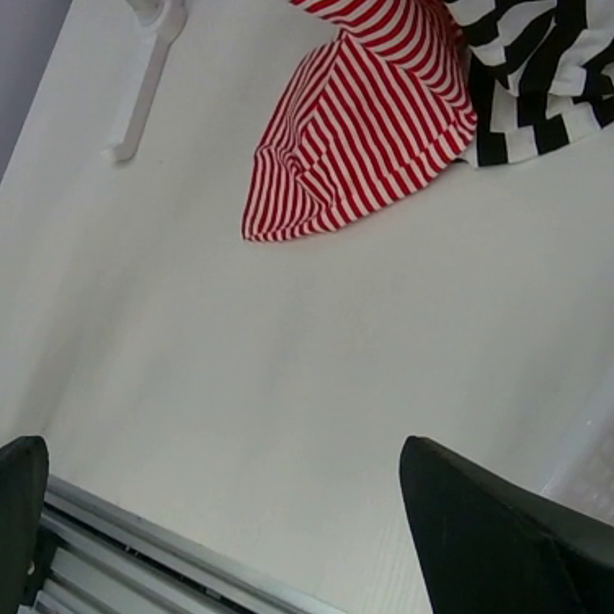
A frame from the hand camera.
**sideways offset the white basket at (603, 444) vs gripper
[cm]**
To line the gripper up with the white basket at (603, 444), it needs to move 21 cm right.

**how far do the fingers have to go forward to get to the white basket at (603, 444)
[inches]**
Along the tool axis, the white basket at (603, 444) sits beyond the tool tip by 4 in.

